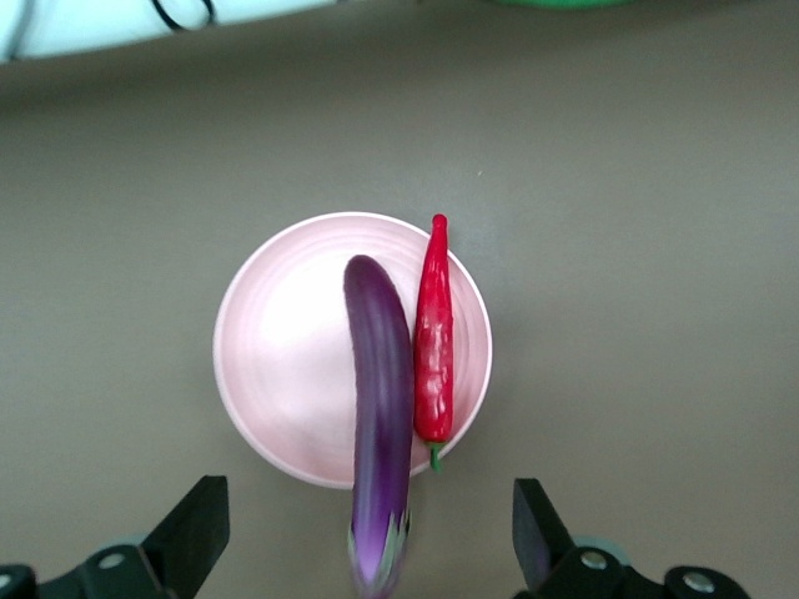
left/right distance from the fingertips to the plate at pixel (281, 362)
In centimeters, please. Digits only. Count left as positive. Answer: +8.2
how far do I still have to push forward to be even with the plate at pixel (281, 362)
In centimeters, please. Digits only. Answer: 20.2
